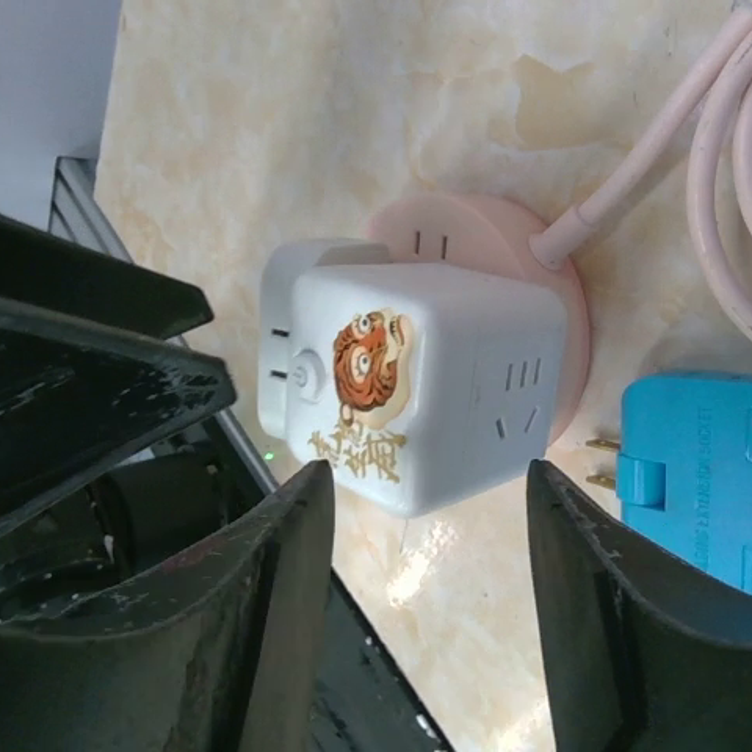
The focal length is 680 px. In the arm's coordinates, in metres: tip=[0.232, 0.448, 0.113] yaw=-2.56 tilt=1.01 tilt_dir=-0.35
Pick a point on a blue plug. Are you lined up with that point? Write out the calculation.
Blue plug: at (724, 466)
Going straight down, the gripper lands at: (612, 427)
Offset right in the image: about 0.034 m
Offset up in the image: about -0.006 m
Image right, in the arm's axes = (cos(yaw), sin(yaw)) = (cos(-2.56), sin(-2.56)) = (-0.836, -0.549)
Image up, in the arm's axes = (-sin(yaw), cos(yaw)) = (0.549, -0.836)
Move = offset right * image right + offset up * image up = 0.034 * (-0.836, -0.549) + (-0.006) * (0.549, -0.836) = (-0.032, -0.014) m
Goal = tip + move = (0.232, 0.448) + (-0.032, -0.014) = (0.200, 0.434) m
Distance to move = sqrt((-0.032)^2 + (-0.014)^2) = 0.035 m
Lined up (within 0.02 m)? 0.035 >= 0.02, so no
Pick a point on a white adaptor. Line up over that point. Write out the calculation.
White adaptor: at (409, 348)
Going straight down, the gripper lands at: (612, 427)
Offset right in the image: about -0.011 m
Offset up in the image: about 0.027 m
Image right, in the arm's axes = (cos(yaw), sin(yaw)) = (cos(-2.56), sin(-2.56)) = (-0.836, -0.549)
Image up, in the arm's axes = (-sin(yaw), cos(yaw)) = (0.549, -0.836)
Move = offset right * image right + offset up * image up = -0.011 * (-0.836, -0.549) + 0.027 * (0.549, -0.836) = (0.024, -0.017) m
Goal = tip + move = (0.232, 0.448) + (0.024, -0.017) = (0.256, 0.431) m
Distance to move = sqrt(0.024^2 + (-0.017)^2) = 0.029 m
Lined up to begin with (within 0.02 m)? 0.029 >= 0.02, so no
